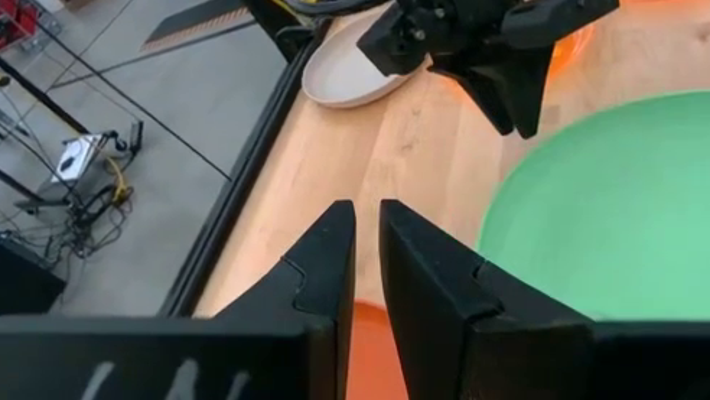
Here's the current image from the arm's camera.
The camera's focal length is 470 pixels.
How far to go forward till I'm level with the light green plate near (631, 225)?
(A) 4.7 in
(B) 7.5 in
(B) 7.5 in
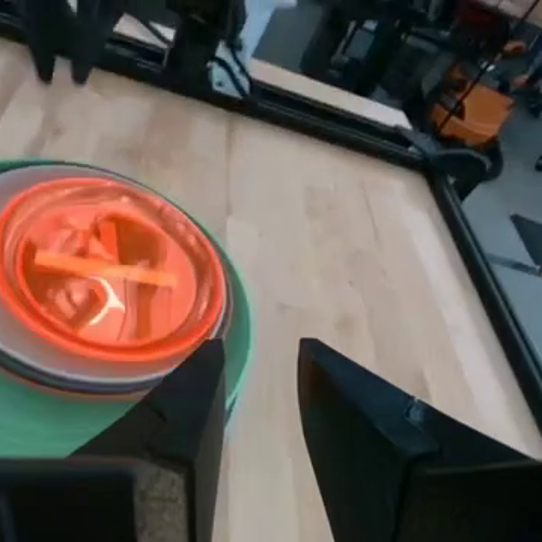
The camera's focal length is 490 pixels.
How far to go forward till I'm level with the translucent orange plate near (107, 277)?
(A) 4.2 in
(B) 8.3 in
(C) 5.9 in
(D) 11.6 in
(B) 8.3 in
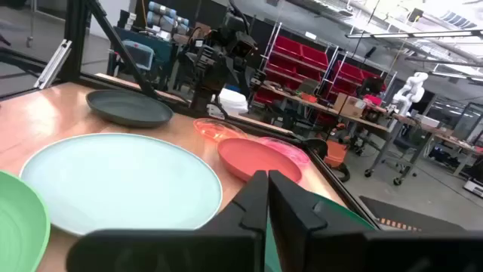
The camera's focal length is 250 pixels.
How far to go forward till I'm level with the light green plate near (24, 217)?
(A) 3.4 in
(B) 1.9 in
(A) 3.4 in
